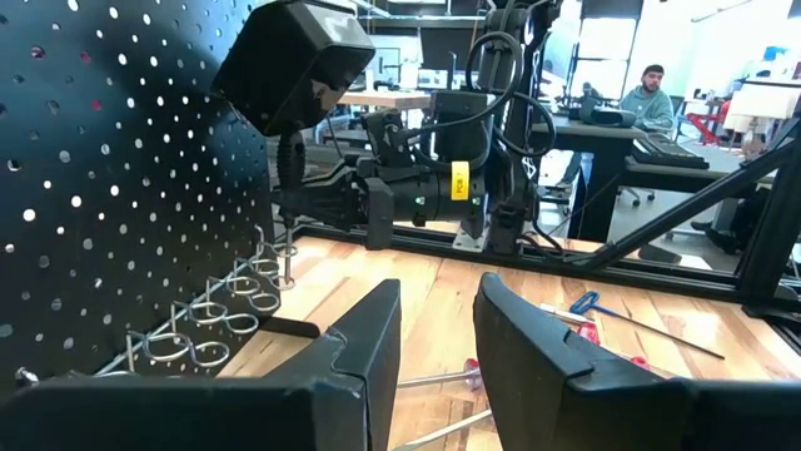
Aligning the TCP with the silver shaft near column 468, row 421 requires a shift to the right.
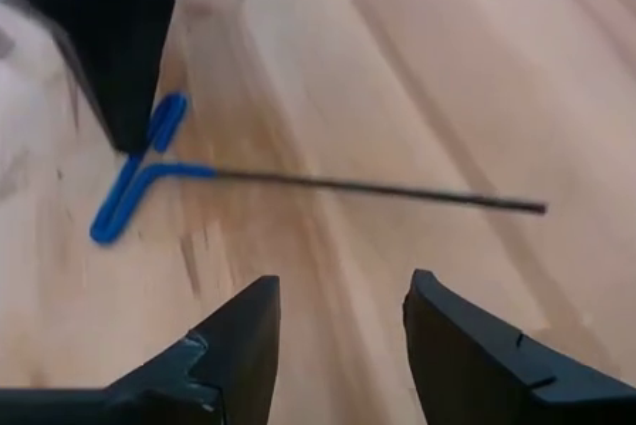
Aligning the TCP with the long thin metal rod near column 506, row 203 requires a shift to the right.
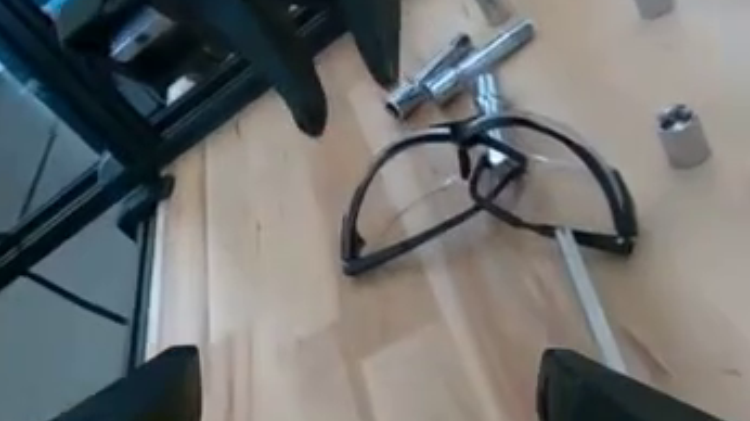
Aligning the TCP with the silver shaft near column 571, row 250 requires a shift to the right.
